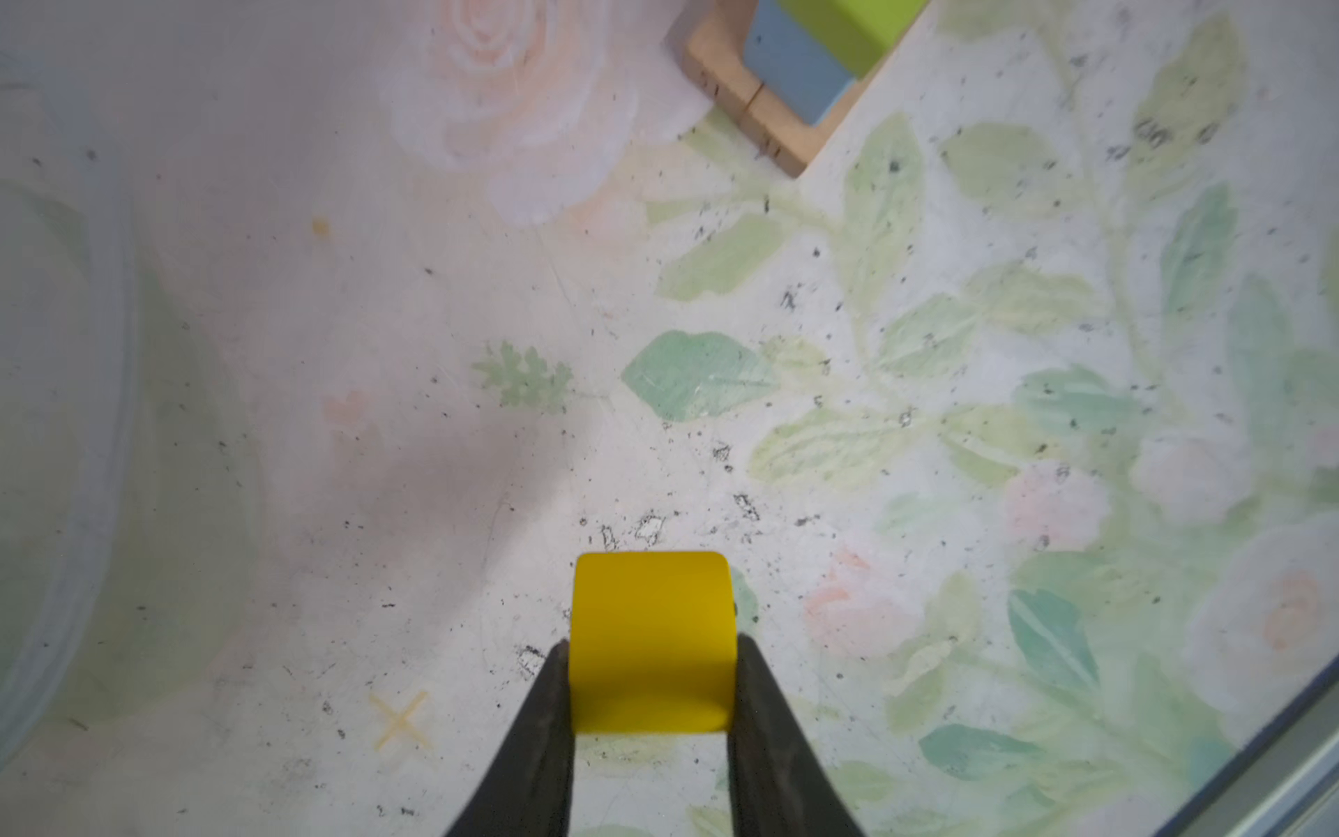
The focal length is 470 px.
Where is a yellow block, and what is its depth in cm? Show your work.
Position in the image: (653, 652)
Edges: (570, 643), (736, 643)
Span in pixels = 736 − 570 = 166 px
Actual span ≈ 2.9 cm
Depth = focal length × actual span ÷ span in pixels = 470 × 2.9 ÷ 166 = 8.2 cm
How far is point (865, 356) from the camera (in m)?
0.165
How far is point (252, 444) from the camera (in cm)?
17.2
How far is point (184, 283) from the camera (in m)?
0.164
